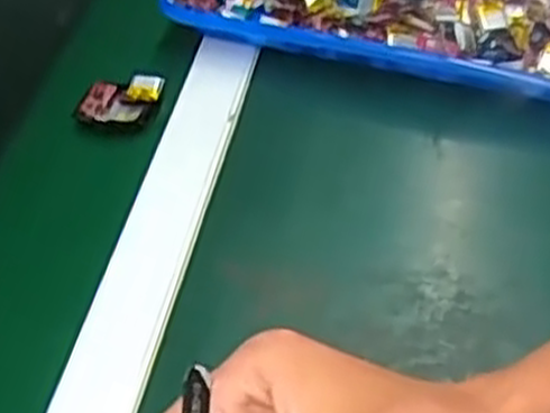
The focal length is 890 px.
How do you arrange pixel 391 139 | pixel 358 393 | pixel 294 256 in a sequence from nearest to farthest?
pixel 358 393 → pixel 294 256 → pixel 391 139

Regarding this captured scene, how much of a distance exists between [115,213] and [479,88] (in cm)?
24.2

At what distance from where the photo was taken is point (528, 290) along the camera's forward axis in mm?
449

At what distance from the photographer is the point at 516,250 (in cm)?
46.6

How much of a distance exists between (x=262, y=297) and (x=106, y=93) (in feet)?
0.643

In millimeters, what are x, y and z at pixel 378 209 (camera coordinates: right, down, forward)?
(60, 2, 506)

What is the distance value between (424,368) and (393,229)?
0.096 metres

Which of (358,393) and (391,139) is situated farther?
(391,139)

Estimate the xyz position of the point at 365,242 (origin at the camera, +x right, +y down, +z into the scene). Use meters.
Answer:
(0.050, 0.020, 0.485)

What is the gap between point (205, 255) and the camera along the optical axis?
1.559 ft

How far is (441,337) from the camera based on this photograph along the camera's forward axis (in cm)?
42.8

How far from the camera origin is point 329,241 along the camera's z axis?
1.603ft

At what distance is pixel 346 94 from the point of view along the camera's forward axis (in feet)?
1.932

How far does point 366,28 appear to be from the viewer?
57.1 cm

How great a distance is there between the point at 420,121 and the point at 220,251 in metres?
0.169

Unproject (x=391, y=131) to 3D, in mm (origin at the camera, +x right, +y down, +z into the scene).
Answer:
(74, -47, 558)

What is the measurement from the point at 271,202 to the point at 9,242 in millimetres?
179

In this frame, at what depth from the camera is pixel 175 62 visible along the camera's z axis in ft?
1.979

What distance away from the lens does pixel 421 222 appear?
0.488 meters

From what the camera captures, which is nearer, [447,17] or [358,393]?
[358,393]

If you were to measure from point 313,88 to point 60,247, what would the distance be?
19.2 centimetres

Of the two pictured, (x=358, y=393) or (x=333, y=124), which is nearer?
(x=358, y=393)

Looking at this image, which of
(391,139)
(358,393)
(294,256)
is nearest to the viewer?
(358,393)
